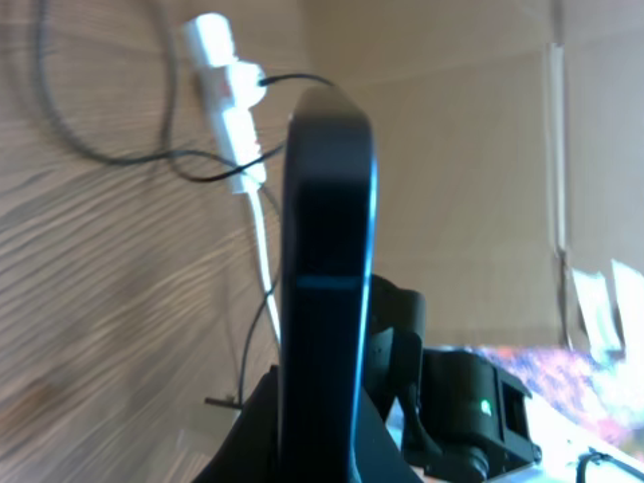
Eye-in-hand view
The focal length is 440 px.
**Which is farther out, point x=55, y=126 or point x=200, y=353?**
point x=200, y=353

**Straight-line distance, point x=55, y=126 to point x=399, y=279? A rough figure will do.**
0.79 meters

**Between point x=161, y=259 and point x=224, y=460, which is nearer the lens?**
point x=224, y=460

